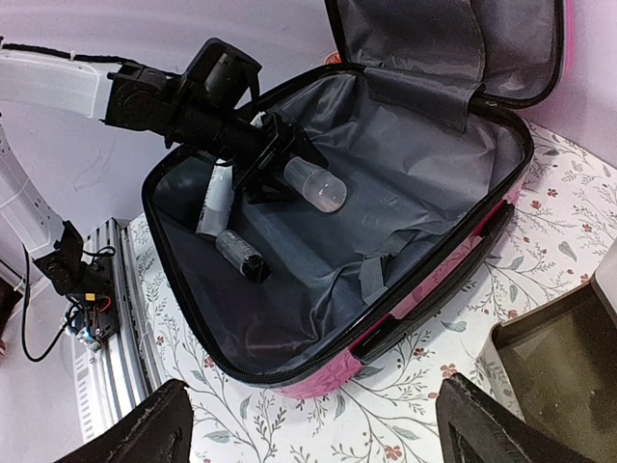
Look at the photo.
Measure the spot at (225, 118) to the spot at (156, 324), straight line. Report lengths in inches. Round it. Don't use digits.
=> Twelve inches
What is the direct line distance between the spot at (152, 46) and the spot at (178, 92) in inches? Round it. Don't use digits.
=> Thirteen inches
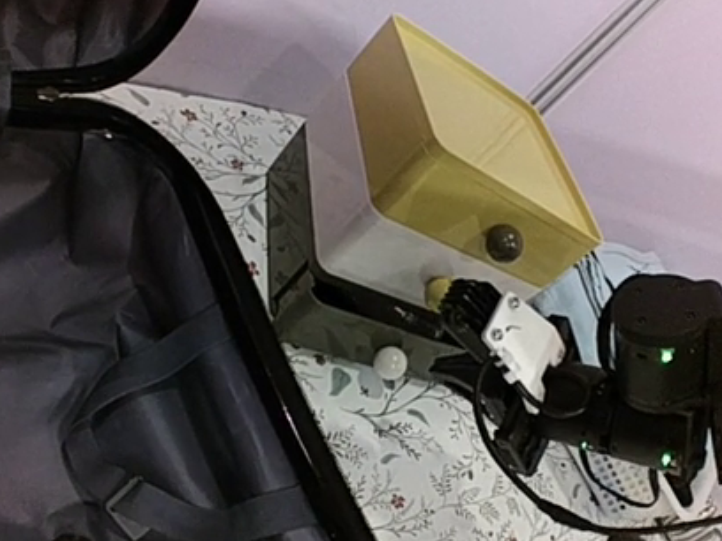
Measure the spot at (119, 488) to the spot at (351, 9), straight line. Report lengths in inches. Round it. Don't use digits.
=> Twenty-one inches
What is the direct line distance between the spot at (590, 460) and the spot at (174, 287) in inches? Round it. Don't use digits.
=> Twenty inches
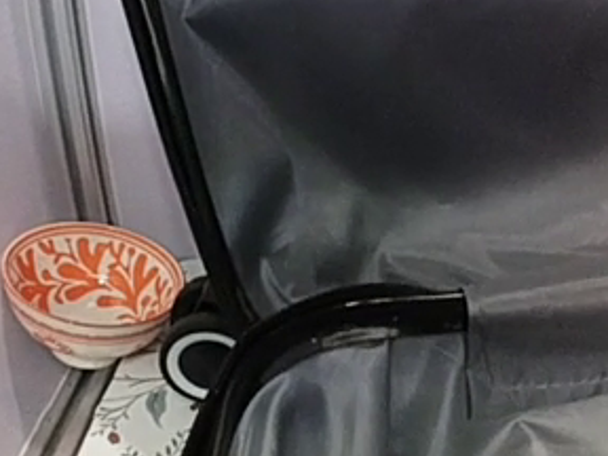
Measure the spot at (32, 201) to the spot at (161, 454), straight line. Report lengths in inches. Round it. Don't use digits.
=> Eight inches
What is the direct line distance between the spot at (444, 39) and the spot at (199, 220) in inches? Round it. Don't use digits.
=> Six inches
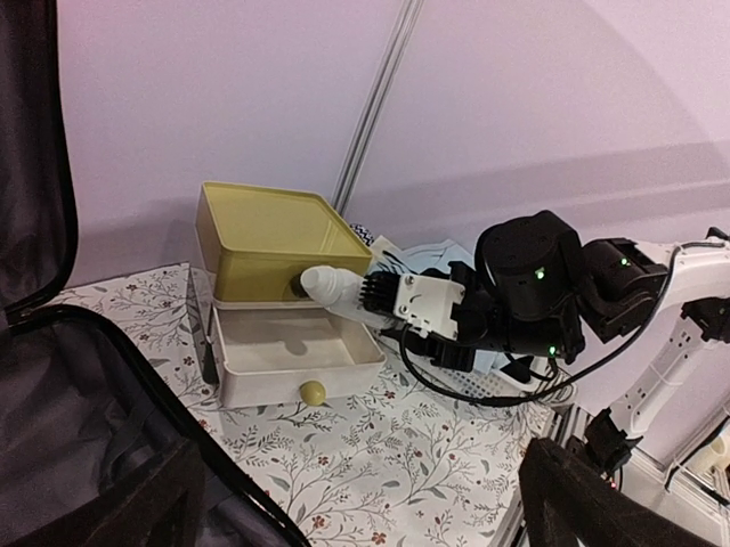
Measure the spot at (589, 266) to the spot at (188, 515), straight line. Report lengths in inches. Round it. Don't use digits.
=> Thirteen inches
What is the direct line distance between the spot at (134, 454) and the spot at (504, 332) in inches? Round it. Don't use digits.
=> Fifteen inches
